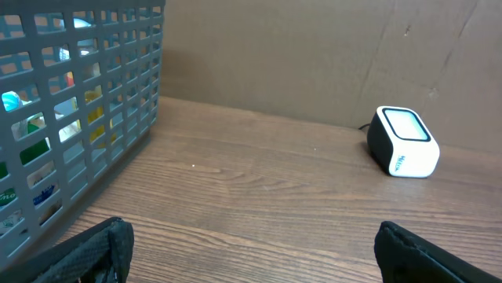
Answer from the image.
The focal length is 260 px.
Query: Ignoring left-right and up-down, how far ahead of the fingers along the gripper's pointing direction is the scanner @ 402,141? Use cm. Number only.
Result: 32
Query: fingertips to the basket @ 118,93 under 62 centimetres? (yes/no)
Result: yes
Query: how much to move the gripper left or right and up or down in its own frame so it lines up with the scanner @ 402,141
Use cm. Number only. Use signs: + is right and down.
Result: [+26, +12]
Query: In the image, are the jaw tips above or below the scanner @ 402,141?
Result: below
